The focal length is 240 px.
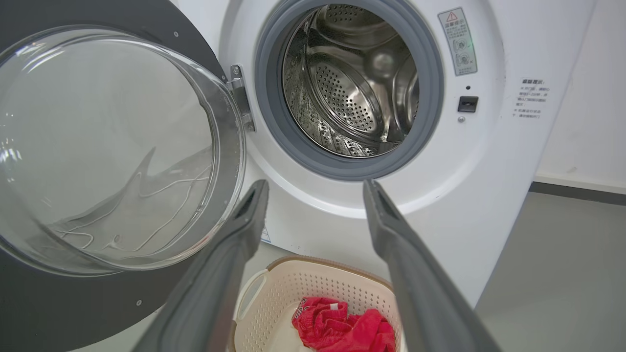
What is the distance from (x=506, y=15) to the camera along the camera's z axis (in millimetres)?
252

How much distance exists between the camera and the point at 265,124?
0.53m

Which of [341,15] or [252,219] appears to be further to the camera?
[341,15]

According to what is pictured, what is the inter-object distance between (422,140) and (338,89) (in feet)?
1.57

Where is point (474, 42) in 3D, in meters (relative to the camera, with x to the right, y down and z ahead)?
(0.202, -0.162, 0.292)

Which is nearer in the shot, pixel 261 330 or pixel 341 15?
pixel 261 330

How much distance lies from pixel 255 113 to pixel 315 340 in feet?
1.55

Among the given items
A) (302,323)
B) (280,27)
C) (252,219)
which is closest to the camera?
(252,219)

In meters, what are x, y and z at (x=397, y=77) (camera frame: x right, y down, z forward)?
(0.253, -0.279, 0.703)

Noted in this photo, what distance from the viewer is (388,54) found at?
684 millimetres

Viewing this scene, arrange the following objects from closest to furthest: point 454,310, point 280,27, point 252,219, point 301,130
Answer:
1. point 454,310
2. point 252,219
3. point 280,27
4. point 301,130

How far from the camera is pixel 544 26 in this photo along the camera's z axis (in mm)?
242

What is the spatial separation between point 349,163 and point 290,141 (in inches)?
5.36

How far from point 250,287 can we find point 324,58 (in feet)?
2.24

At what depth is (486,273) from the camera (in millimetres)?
434

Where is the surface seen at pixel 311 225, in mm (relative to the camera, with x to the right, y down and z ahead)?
(2, 130, 596)

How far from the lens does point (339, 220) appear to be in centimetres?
54.0

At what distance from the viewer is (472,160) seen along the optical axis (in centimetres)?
35.5

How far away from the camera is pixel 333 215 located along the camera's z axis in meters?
0.54

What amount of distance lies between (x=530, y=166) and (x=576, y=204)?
76.9 cm

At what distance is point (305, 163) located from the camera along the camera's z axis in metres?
0.53

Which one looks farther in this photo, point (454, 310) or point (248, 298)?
point (248, 298)

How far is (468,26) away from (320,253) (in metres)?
0.55
